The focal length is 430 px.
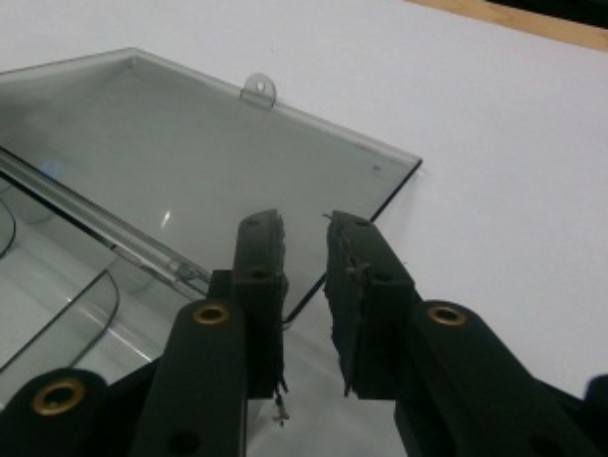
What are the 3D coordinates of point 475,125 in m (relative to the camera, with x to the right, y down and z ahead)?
(0.086, -0.052, 0.226)

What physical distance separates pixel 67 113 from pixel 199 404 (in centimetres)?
21.6

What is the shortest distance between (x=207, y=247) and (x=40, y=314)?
0.065 metres

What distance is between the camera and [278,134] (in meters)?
0.213

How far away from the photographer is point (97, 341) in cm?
13.9

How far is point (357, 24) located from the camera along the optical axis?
0.939 ft

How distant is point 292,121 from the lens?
0.721 feet

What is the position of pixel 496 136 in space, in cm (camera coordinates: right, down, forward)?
(9.4, -4.5, 22.1)

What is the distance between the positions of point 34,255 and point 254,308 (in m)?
0.128

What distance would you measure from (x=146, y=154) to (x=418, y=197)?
127 millimetres

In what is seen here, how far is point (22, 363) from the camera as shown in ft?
0.432

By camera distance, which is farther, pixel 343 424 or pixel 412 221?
pixel 412 221

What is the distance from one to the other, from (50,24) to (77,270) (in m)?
0.213

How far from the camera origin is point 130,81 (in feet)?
0.775

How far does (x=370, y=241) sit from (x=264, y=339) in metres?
0.029

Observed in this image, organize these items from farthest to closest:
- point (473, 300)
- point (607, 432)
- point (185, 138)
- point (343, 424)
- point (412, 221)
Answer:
point (185, 138), point (412, 221), point (473, 300), point (343, 424), point (607, 432)

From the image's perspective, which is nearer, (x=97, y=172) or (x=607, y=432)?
(x=607, y=432)

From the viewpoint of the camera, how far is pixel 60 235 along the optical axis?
0.531ft

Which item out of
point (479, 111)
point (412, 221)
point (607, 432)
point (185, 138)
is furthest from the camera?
point (479, 111)

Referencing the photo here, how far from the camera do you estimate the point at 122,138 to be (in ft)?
0.671

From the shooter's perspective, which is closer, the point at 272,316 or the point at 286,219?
the point at 272,316

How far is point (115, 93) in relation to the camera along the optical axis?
228mm

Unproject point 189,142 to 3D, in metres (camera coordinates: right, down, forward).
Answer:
(-0.056, -0.042, 0.206)
